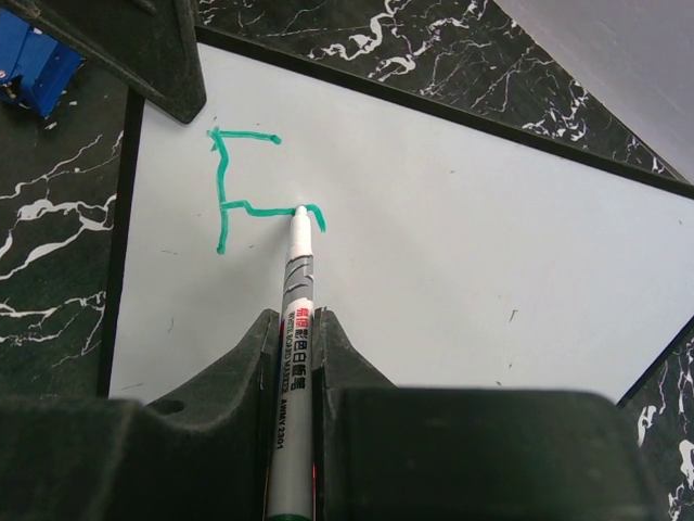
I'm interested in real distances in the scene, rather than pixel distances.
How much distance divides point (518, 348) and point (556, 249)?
55 millimetres

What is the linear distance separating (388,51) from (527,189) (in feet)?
1.01

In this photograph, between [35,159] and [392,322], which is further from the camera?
[35,159]

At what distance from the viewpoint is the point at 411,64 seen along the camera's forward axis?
463mm

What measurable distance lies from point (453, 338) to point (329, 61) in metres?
0.30

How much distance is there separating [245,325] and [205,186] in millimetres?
70

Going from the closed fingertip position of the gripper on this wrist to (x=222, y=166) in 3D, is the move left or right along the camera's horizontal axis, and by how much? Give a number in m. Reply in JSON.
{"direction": "left", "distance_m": 0.032}

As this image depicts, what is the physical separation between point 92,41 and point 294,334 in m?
0.11

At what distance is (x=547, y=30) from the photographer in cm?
55.6

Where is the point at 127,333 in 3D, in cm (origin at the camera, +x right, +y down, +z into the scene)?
(-10.3, 3.4, 21.3)

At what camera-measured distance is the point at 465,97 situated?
47.5 cm

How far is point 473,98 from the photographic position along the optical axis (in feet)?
1.57

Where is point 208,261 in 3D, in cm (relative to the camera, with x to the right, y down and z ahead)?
(-5.9, 0.0, 19.9)

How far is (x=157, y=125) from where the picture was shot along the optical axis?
16.7cm

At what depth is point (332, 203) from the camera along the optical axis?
191 millimetres

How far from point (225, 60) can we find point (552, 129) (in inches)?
17.29

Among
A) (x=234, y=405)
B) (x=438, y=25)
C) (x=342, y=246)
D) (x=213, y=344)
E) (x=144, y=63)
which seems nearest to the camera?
(x=234, y=405)

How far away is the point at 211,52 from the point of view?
15.7cm

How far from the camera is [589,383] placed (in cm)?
26.1

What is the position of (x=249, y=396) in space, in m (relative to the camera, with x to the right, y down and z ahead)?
(-0.017, 0.024, 0.081)

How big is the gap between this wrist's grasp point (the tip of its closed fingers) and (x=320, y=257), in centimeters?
5.6

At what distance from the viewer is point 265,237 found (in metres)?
0.20

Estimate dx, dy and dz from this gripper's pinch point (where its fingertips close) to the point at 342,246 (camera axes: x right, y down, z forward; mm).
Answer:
(14, -25, 52)

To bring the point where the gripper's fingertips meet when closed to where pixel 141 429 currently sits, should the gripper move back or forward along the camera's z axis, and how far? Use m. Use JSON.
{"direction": "back", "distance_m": 0.109}

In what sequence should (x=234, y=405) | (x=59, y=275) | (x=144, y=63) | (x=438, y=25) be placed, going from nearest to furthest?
(x=234, y=405)
(x=144, y=63)
(x=59, y=275)
(x=438, y=25)

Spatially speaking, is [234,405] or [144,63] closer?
[234,405]

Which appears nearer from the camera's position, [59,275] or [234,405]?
[234,405]
